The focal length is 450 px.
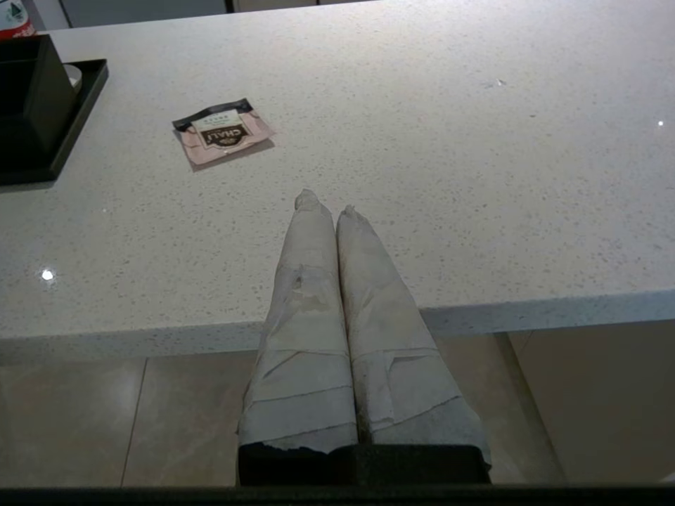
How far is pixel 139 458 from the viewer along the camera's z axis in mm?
1119

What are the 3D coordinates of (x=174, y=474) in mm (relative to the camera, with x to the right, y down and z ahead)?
(-410, 555, 1100)

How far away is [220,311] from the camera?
1.076ft

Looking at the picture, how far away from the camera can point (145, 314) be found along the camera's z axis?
0.33 metres

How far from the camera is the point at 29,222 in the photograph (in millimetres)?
393

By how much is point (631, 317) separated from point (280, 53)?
1.649ft

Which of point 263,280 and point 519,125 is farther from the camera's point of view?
point 519,125

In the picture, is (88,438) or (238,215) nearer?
(238,215)

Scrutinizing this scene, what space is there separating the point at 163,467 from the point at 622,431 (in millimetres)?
996

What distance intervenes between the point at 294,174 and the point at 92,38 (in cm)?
49.0

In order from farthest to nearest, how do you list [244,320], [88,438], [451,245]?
[88,438] → [451,245] → [244,320]

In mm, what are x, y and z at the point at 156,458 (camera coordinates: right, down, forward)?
(-464, 527, 1121)

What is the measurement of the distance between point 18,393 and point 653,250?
4.880 feet

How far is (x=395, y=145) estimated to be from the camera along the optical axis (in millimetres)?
464

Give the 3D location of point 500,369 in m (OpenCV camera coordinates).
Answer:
(0.419, 0.303, 1.222)

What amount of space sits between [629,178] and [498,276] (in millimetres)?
178

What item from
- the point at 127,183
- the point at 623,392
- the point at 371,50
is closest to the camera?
the point at 127,183

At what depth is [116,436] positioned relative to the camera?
1.15 meters

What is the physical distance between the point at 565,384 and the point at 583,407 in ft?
0.20

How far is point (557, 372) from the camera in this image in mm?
992

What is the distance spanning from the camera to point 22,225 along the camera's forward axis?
390mm

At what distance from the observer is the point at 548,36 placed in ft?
2.05
